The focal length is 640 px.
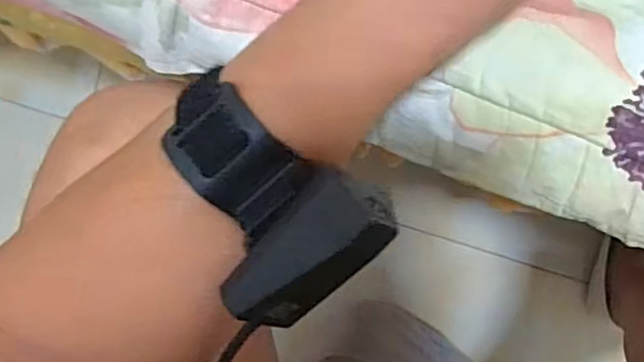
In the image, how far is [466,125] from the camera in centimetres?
31.7

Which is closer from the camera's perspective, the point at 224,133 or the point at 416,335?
the point at 224,133

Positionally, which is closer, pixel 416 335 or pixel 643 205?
pixel 643 205

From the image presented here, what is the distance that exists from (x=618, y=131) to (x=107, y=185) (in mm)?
230

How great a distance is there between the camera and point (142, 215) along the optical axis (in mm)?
264

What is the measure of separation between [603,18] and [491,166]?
3.59 inches

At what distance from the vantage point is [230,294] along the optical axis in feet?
0.844

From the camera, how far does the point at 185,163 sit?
0.250 meters

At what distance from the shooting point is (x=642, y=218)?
307 mm

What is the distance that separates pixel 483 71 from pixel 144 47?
0.174 m

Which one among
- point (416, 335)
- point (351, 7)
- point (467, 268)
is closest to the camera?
point (351, 7)

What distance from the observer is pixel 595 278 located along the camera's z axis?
2.406 feet

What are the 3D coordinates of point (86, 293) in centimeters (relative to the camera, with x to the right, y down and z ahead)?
(-8.6, 4.3, 26.2)

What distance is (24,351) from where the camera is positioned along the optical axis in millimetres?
257

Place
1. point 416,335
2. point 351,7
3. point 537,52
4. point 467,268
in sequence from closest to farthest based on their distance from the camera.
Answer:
point 351,7 → point 537,52 → point 416,335 → point 467,268

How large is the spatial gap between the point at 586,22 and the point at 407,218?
50.0 cm

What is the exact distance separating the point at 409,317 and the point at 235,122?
51.2cm

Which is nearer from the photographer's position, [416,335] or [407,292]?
[416,335]

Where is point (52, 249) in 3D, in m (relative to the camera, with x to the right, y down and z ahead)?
(-0.099, 0.026, 0.266)

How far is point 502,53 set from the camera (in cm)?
30.7

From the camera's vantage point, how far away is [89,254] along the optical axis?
0.264 metres

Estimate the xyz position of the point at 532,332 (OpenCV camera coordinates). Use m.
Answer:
(0.259, 0.187, 0.755)

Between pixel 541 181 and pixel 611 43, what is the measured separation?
3.05 inches
